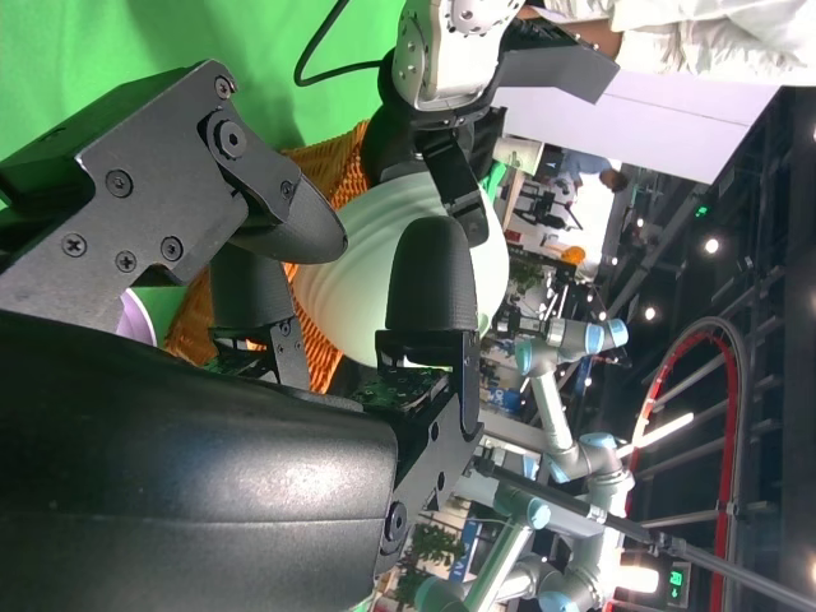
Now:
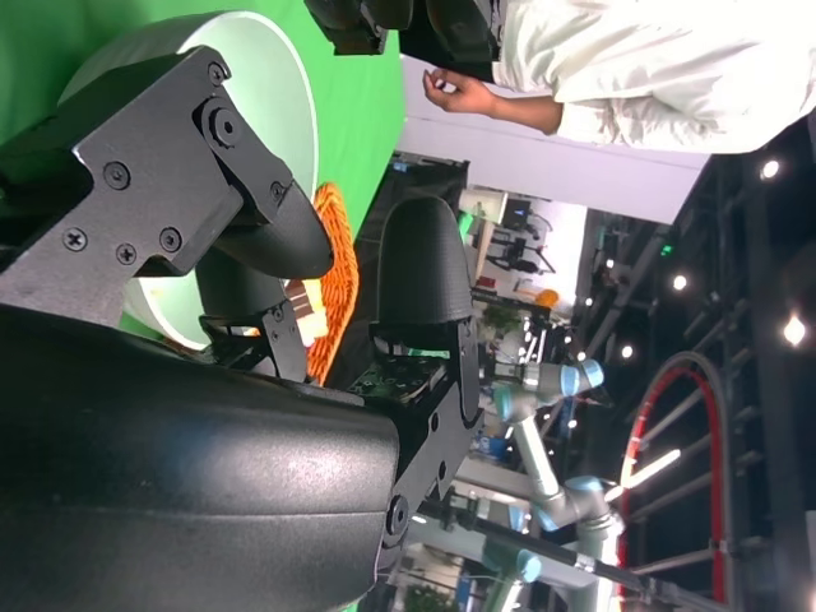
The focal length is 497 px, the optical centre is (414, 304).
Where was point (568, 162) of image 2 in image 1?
[607, 113]
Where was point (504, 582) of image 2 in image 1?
[513, 526]
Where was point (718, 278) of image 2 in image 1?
[754, 243]
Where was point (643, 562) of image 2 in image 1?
[648, 517]
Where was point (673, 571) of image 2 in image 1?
[680, 528]
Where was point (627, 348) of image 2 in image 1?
[651, 310]
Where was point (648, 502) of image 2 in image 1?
[657, 462]
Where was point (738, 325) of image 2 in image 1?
[770, 293]
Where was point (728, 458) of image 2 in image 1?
[744, 425]
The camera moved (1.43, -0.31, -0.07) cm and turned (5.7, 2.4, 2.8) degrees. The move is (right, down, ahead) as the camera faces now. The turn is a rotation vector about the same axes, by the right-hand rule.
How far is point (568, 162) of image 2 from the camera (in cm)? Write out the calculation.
Match in image 1: (607, 113)
Lens distortion: small
With the camera's turn undone = (607, 113) rotated by (-5.7, -2.4, -2.8) degrees = (570, 162)
Disparity in x = 570 - 568 = 2 px, too small to triangulate
Estimated depth ≈ 253.5 cm
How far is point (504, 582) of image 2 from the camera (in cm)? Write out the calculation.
Match in image 1: (513, 526)
Lens distortion: small
With the camera's turn undone = (513, 526) rotated by (-5.7, -2.4, -2.8) degrees = (508, 581)
Disparity in x = 508 - 504 = 4 px, too small to triangulate
Estimated depth ≈ 135.7 cm
